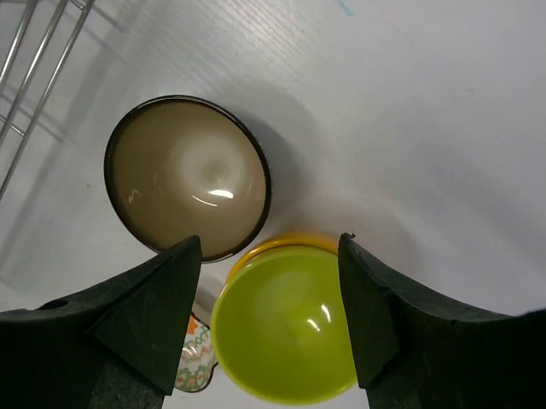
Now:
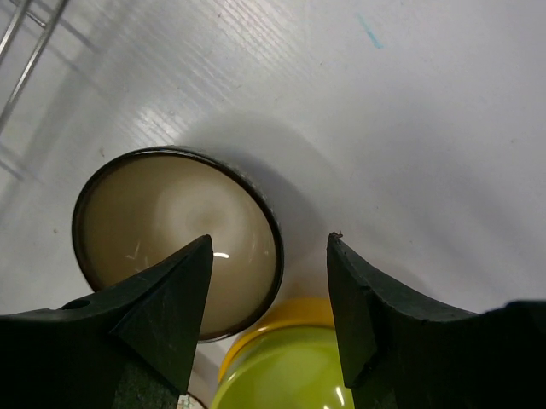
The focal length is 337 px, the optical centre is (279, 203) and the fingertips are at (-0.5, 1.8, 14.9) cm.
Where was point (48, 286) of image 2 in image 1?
[85, 232]
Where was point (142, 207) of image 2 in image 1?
[160, 153]
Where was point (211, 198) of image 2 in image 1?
[216, 149]
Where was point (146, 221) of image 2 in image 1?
[163, 166]
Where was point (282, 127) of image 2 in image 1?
[274, 87]
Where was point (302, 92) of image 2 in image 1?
[288, 56]
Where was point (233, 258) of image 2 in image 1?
[232, 199]
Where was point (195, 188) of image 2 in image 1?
[204, 140]
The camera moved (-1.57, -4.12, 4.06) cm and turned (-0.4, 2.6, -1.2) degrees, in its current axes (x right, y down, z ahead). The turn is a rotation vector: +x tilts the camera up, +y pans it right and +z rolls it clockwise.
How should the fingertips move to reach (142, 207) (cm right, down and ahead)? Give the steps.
In image 1: (160, 153)
Lens distortion: small
Corrected for the turn = (160, 153) rotated by (0.4, -2.6, 1.2) degrees = (143, 147)
Disparity in y = 147 - 207 = -60 px
Pixels from centre = 147 - 203 = -56 px
Depth = (focal length × move down - pixels from centre × move ahead) / disparity = (337 × (-4.12) - (-56) × 4.06) / (-60) = (-1388.44 - (-227.36)) / (-60) = -1161.08 / (-60) = 19.4 cm
Right of the camera = (x - centre x) × depth / focal length = (142 - 279) × 19.4 / 337 = -7.9 cm
Down from the camera = (y - centre y) × depth / focal length = (207 - 203) × 19.4 / 337 = 0.2 cm
Offset = (right, down, depth) - fingertips = (-7.9, 0.2, 19.4) - (-0.5, 1.8, 14.9) = (-7.4, -1.6, 4.5) cm
Between the fingers? no
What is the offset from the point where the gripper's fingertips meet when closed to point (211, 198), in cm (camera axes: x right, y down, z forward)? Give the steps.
In image 1: (216, 149)
Lens distortion: small
Corrected for the turn = (216, 149) rotated by (0.4, -2.6, 1.2) degrees = (201, 145)
Disparity in y = 145 - 198 = -53 px
Pixels from centre = 145 - 203 = -58 px
Depth = (focal length × move down - pixels from centre × move ahead) / disparity = (337 × (-4.12) - (-58) × 4.06) / (-53) = (-1388.44 - (-235.48)) / (-53) = -1152.96 / (-53) = 21.8 cm
Right of the camera = (x - centre x) × depth / focal length = (211 - 279) × 21.8 / 337 = -4.4 cm
Down from the camera = (y - centre y) × depth / focal length = (198 - 203) × 21.8 / 337 = -0.3 cm
Offset = (right, down, depth) - fingertips = (-4.4, -0.3, 21.8) - (-0.5, 1.8, 14.9) = (-3.9, -2.1, 6.9) cm
Between the fingers? no
